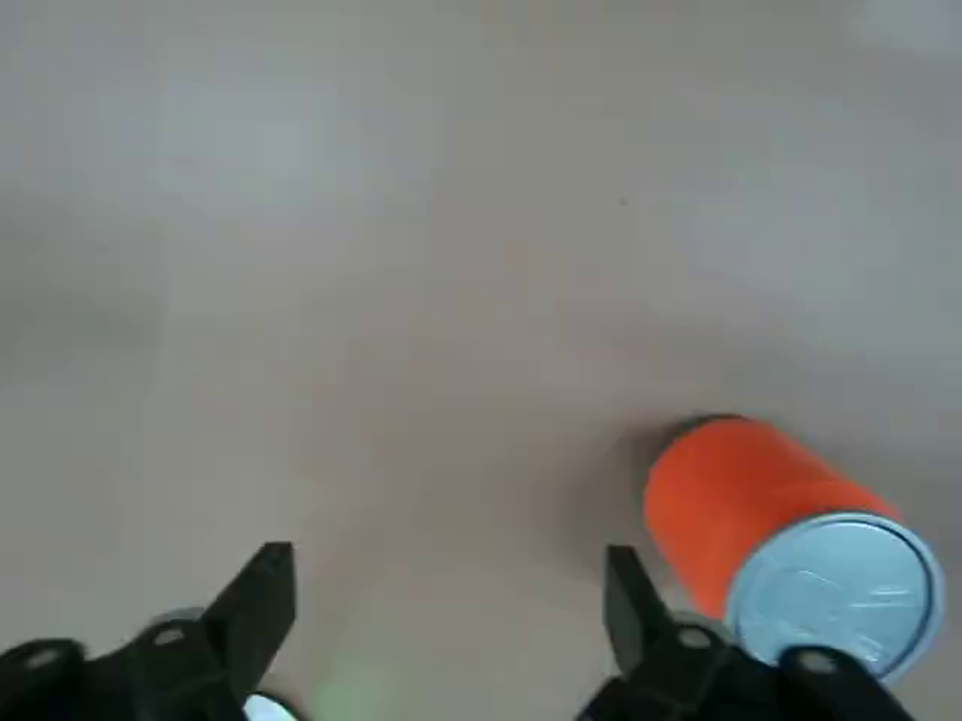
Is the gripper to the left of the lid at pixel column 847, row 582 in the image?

Yes

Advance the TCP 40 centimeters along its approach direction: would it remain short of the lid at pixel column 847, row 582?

No

